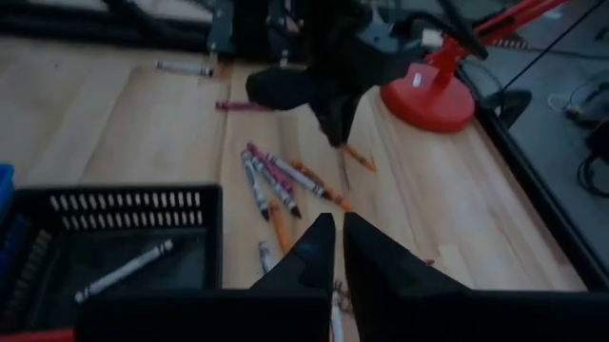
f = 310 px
Question: In a top-bottom mirrored copy of this photo, which side shows the black basket at (88,227), left or right?
Answer: Left.

Question: Relative to the black basket at (88,227), is steering to the left a move away from or toward it?
Answer: Toward.

